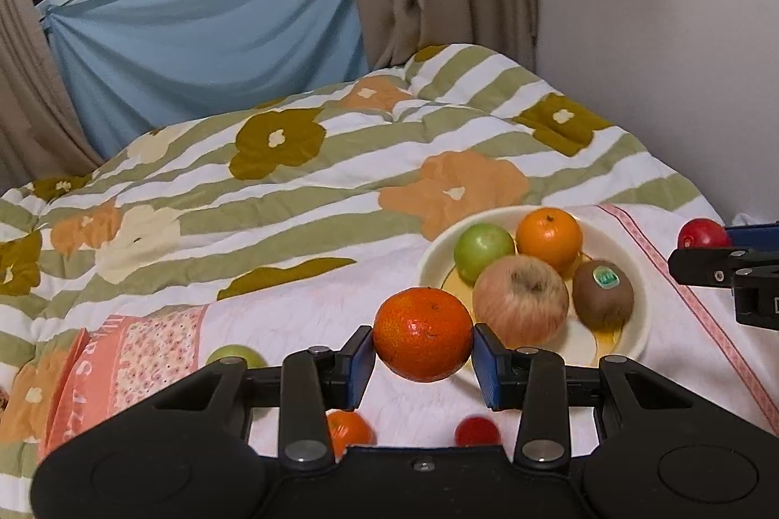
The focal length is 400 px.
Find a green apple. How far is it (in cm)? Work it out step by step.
Location: (484, 242)
Edges: (455, 266), (505, 229)
Size in the image = √((505 - 455)² + (266 - 229)²) = 62 px
Physical size ≈ 5.4 cm
Distance from the camera = focal length × physical size / size in the image = 400 × 5.4 / 62 = 34.8 cm
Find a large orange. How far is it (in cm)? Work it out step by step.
Location: (421, 332)
Edges: (373, 335), (471, 335)
Size in the image = 471 - 373 = 98 px
Physical size ≈ 3.5 cm
Distance from the camera = focal length × physical size / size in the image = 400 × 3.5 / 98 = 14.3 cm
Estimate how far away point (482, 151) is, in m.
0.834
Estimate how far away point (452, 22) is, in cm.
119.0
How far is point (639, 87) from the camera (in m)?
0.979
